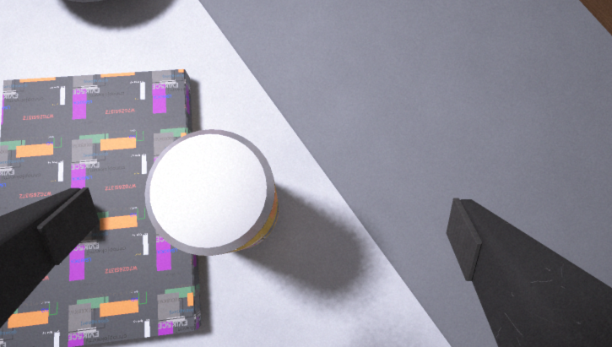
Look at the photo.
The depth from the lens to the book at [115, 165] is 0.29 m.
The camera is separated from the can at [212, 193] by 0.19 m.
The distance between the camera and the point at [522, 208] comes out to 0.32 m.
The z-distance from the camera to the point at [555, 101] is 0.34 m.
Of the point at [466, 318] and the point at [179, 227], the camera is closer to the point at [179, 227].
